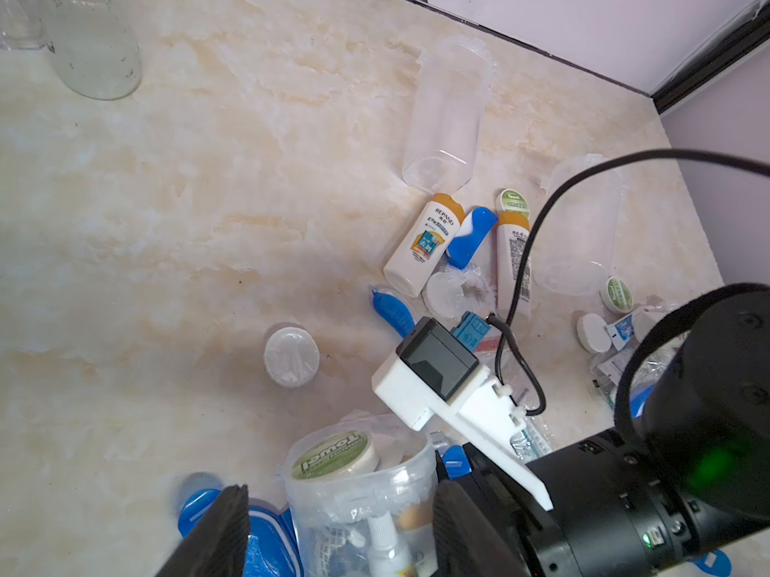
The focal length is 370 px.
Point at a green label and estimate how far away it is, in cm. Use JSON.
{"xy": [333, 454], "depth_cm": 17.9}
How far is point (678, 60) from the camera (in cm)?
69.2
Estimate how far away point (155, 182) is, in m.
0.306
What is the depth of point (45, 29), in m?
0.269
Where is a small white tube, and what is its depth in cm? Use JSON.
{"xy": [387, 559], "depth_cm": 15.8}
